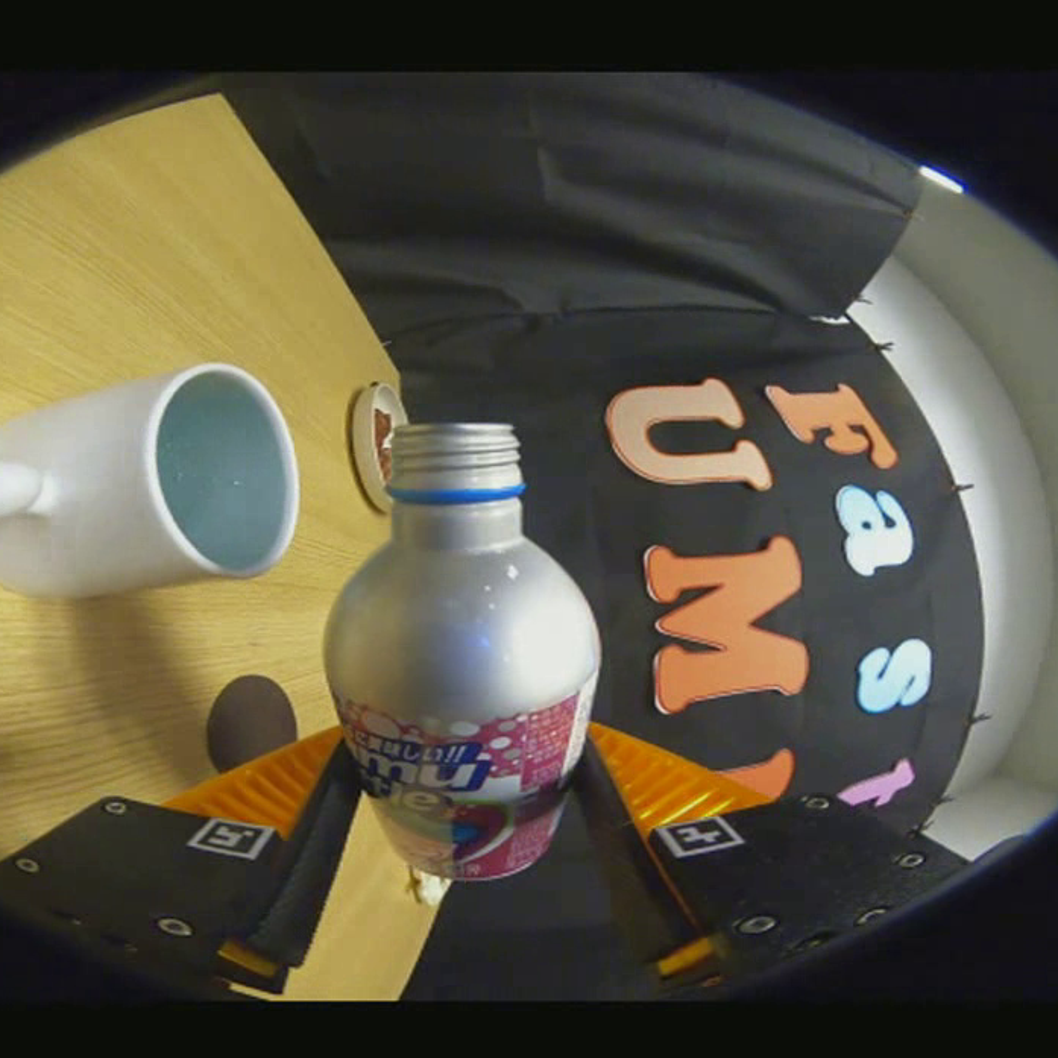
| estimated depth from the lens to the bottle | 9 cm. |
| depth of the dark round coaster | 27 cm. |
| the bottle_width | 6 cm. |
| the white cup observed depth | 10 cm. |
